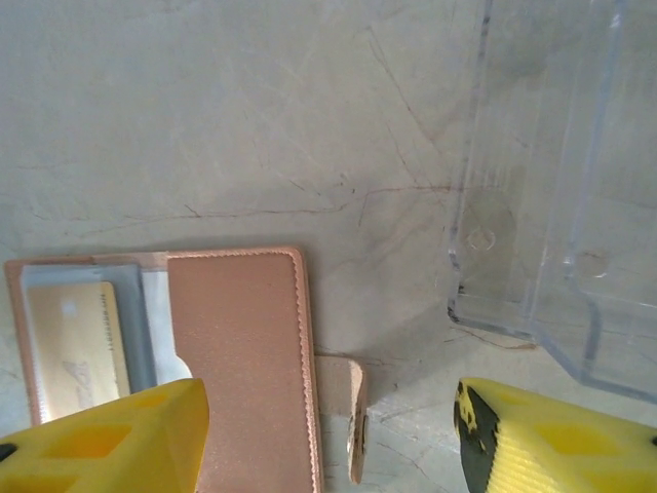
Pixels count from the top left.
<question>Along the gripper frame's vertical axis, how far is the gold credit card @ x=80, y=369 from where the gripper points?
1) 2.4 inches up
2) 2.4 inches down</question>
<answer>2</answer>
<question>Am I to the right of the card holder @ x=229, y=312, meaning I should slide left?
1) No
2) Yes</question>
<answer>2</answer>
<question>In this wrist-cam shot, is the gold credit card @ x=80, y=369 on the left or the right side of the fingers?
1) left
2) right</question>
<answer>1</answer>
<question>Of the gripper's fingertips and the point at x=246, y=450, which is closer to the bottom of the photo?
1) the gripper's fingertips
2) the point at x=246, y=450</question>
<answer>2</answer>
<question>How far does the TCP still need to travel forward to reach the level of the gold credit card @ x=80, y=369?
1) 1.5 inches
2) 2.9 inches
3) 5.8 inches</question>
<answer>2</answer>
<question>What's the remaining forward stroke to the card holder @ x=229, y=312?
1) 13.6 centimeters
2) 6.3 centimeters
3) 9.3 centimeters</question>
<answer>2</answer>
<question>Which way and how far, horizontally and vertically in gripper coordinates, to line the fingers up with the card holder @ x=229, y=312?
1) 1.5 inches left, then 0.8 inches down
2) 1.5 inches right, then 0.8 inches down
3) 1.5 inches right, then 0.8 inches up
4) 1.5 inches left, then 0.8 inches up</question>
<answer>1</answer>
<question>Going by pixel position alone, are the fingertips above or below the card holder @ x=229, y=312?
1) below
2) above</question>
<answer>1</answer>
